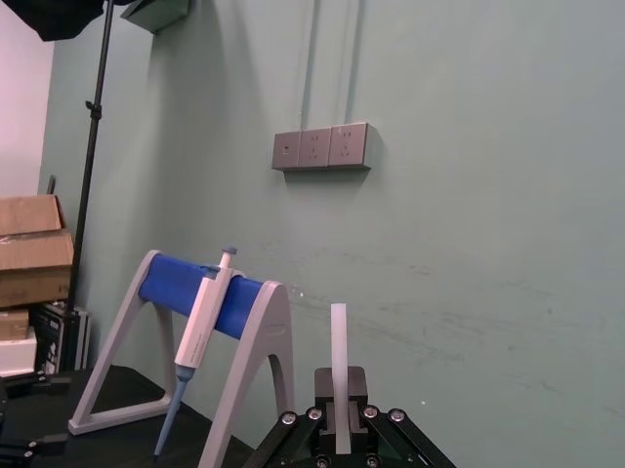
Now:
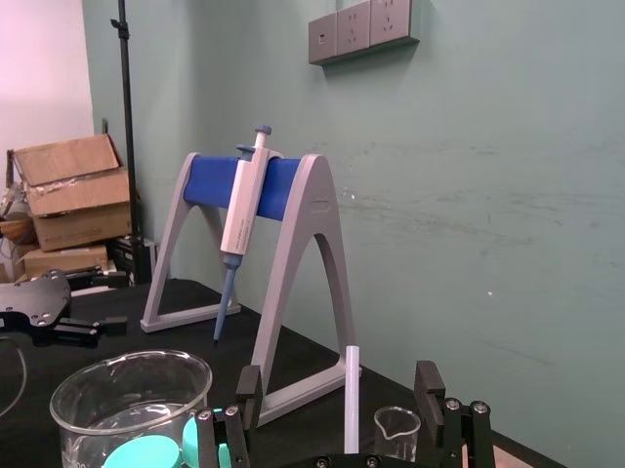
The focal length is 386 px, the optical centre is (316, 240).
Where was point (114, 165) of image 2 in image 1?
[56, 226]
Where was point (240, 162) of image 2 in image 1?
[205, 279]
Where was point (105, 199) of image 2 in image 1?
[40, 261]
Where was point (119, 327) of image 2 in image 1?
[58, 446]
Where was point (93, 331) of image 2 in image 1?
[28, 454]
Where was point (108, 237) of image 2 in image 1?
[34, 301]
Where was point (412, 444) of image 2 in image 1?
out of view
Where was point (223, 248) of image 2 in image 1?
[177, 360]
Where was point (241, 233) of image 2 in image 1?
[197, 347]
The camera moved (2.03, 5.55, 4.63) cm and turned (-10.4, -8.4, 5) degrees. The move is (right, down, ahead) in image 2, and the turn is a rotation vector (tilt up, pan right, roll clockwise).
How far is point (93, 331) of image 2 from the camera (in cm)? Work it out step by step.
Match in image 1: (28, 454)
Lens distortion: small
Corrected for the turn = (28, 454) rotated by (10.4, 8.4, -5) degrees = (139, 374)
Disparity in x = 139 - 93 = 46 px
Pixels from centre = 139 - 316 = -177 px
Depth = (focal length * move right - pixels from centre * move ahead) / disparity = (386 * 2.03 - (-177) * 4.63) / 46 = (783.58 - (-819.51)) / 46 = 1603.09 / 46 = 34.8 cm
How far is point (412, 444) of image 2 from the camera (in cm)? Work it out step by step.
Match in image 1: out of view, so can't triangulate
Estimated depth ≈ 31.9 cm
